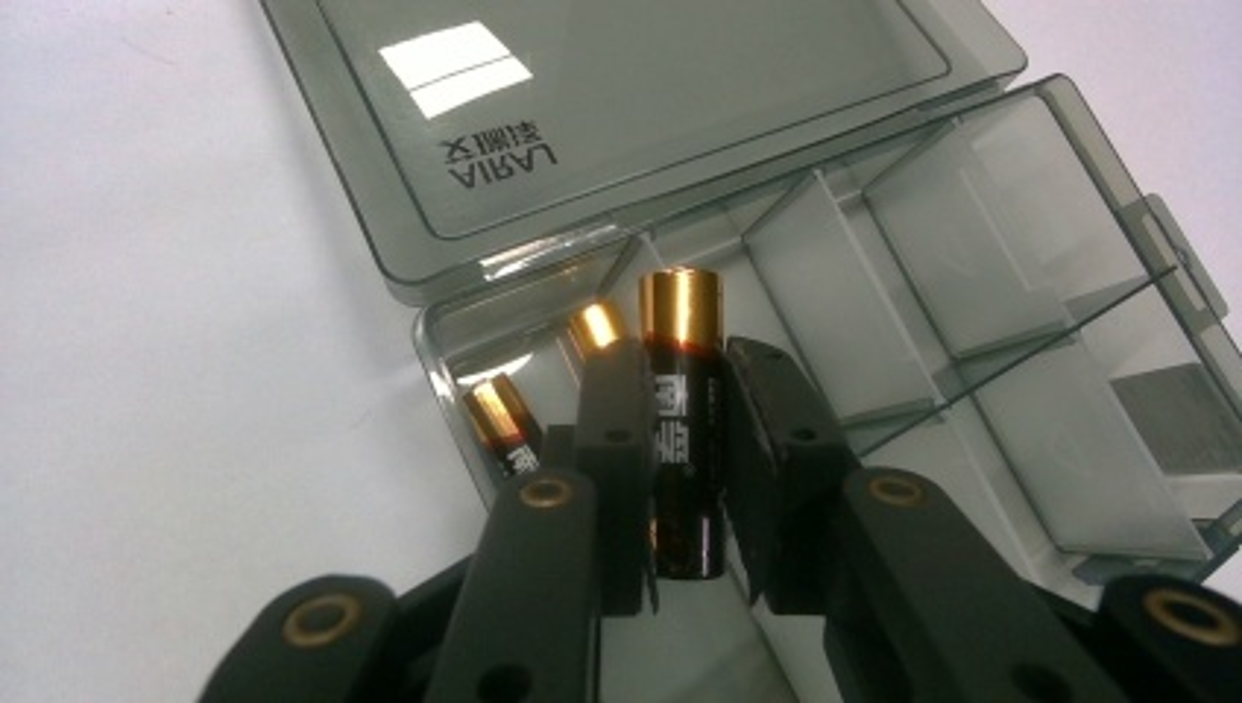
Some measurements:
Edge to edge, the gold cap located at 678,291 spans 1.2 cm.
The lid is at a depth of 17.2 cm.
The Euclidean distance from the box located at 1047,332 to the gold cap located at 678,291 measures 12.5 cm.
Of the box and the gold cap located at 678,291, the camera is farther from the box.
